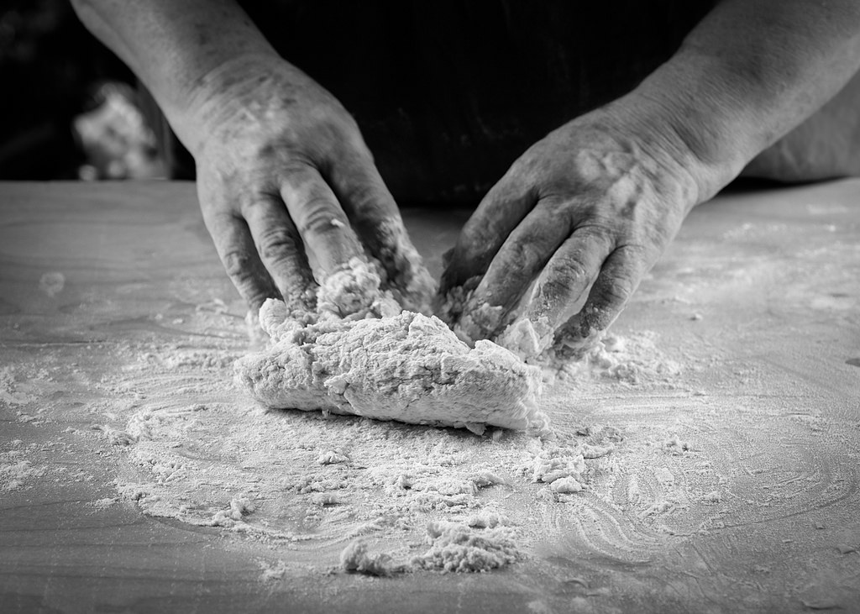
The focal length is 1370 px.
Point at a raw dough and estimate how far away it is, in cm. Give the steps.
Pixel: (386, 362)
Edges: (259, 323), (538, 396)
Size in pixels = sqrt((538 - 259)^2 + (396 - 323)^2) = 288 px
Actual size: about 18.5 cm
Depth = focal length * actual size / size in pixels = 1370 * 18.5 / 288 = 88.0 cm
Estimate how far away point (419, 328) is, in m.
0.886
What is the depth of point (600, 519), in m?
0.786
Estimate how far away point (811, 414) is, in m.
0.894
